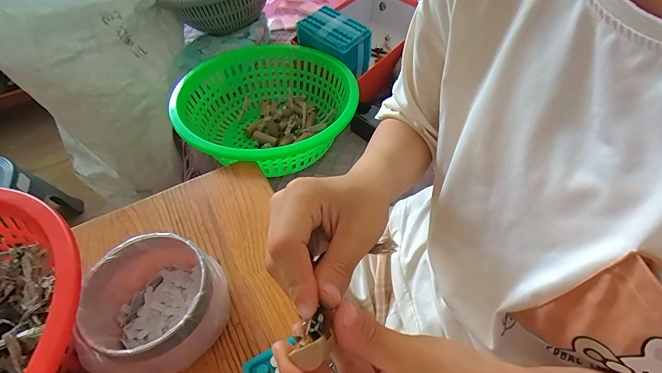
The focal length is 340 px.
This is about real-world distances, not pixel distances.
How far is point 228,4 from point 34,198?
0.53 metres

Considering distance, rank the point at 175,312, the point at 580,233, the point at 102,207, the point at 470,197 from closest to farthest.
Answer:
1. the point at 580,233
2. the point at 470,197
3. the point at 175,312
4. the point at 102,207

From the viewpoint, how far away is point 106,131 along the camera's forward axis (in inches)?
26.15

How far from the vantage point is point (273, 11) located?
95.8 centimetres

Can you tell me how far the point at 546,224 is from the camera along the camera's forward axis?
0.23 metres

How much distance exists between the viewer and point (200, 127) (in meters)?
0.65

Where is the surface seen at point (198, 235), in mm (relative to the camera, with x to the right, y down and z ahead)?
(-173, 64, 441)

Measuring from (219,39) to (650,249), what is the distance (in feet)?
2.69

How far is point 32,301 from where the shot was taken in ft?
1.03

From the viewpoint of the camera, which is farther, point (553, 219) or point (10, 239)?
point (10, 239)

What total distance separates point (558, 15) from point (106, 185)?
93.6 centimetres

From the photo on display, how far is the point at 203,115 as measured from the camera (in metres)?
0.67

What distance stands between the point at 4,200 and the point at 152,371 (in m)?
0.23

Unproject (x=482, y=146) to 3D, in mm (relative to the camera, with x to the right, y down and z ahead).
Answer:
(116, -30, 259)

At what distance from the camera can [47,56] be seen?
0.55 meters

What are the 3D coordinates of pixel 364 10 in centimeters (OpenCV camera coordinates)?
(8.3, -43.7, 83.9)

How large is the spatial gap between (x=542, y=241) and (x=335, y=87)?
511mm

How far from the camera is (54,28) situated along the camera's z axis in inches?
21.80

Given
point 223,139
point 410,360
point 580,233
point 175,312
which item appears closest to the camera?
point 410,360

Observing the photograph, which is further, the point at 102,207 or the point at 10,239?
the point at 102,207

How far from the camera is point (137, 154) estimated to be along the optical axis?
73.3 cm

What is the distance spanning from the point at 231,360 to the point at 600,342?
311 mm

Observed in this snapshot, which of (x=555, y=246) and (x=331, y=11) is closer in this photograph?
(x=555, y=246)
